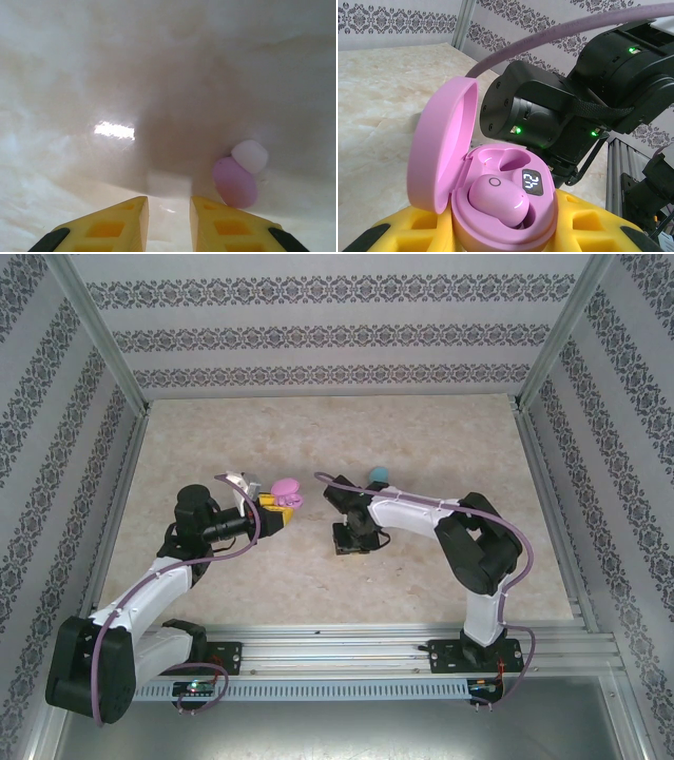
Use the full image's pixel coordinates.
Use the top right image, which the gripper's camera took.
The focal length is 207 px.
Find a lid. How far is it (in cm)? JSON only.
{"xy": [440, 147], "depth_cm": 5.7}
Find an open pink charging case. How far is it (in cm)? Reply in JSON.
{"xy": [506, 237], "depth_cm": 6.1}
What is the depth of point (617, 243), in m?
0.06
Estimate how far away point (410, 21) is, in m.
0.63
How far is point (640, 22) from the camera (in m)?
0.19
